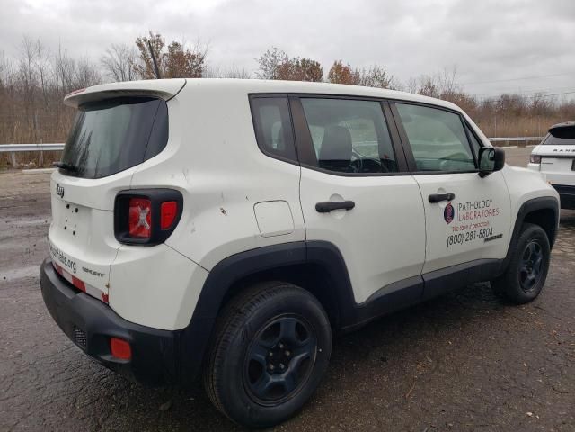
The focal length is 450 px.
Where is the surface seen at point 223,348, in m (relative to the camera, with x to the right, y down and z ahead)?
(-0.31, 0.64, 2.16)

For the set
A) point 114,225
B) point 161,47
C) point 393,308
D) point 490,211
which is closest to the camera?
point 114,225

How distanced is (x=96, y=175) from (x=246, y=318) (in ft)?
3.42

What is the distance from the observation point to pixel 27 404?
2.58 m

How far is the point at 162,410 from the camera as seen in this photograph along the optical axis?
8.38 ft

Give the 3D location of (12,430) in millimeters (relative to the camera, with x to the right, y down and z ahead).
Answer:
(-1451, 1129, 2354)

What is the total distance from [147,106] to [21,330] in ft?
7.82

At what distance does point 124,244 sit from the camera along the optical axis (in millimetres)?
2064

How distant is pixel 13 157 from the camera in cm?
1529

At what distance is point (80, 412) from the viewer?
8.25 feet

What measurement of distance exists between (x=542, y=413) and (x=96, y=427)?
2.44 m

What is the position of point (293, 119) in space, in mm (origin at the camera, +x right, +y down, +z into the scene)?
(33, -548, 2535)

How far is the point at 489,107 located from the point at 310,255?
42.9 m

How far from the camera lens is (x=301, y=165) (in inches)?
97.0

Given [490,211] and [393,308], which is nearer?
[393,308]

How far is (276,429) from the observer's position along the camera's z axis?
7.85 ft

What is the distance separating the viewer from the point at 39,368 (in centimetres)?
298

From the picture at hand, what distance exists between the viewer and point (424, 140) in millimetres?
3219

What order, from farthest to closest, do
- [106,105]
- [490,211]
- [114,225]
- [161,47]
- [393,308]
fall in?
[161,47], [490,211], [393,308], [106,105], [114,225]

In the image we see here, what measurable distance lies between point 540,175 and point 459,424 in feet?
8.61

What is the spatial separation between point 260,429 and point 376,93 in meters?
2.20

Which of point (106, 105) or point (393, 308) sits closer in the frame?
point (106, 105)

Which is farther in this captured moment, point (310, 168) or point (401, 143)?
point (401, 143)
